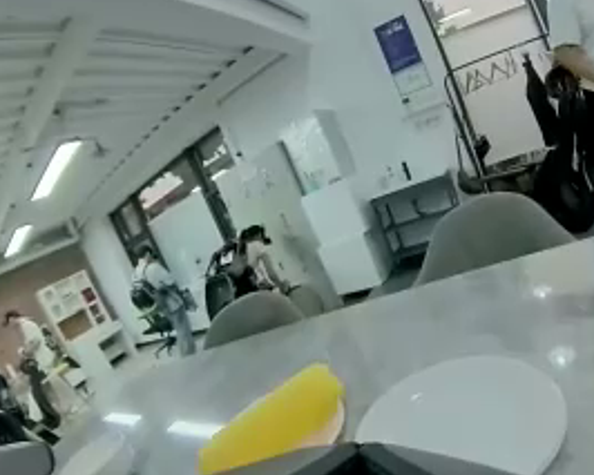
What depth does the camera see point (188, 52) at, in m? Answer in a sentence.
Point (188, 52) sits 2.99 m from the camera.
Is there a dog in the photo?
No, none is visible.
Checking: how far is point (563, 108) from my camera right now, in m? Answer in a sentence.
Relative to the camera, point (563, 108) sits at a depth of 1.27 m.
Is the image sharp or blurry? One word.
Blurry
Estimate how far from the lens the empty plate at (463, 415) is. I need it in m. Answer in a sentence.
The distance from the camera to the empty plate at (463, 415) is 0.22 m.
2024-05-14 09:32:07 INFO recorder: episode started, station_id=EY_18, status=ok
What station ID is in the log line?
EY_18
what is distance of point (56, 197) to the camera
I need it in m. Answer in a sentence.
The picture puts point (56, 197) at a depth of 4.67 m.
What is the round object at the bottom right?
It is a white plate.
